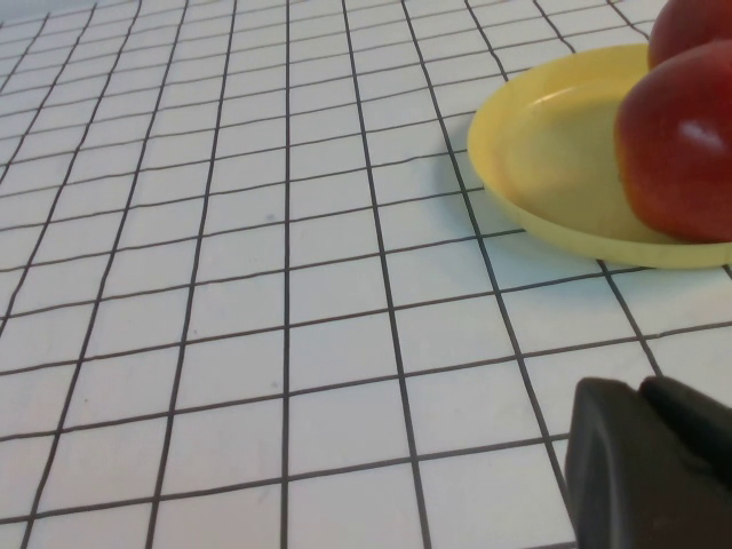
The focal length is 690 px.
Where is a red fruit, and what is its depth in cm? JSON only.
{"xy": [675, 119], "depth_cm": 27.0}
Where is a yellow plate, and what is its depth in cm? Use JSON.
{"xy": [540, 137], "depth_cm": 39.2}
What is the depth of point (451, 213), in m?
0.360
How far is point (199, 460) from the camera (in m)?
0.271
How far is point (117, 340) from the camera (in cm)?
32.9
